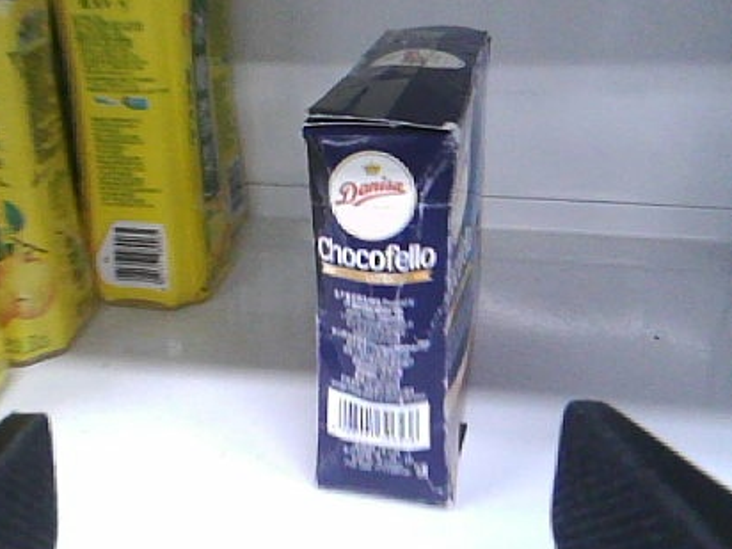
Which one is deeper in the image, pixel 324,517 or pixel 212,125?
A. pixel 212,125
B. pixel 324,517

A

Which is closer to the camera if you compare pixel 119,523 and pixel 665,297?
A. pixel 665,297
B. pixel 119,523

B

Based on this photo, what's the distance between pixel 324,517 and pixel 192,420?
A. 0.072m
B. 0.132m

A

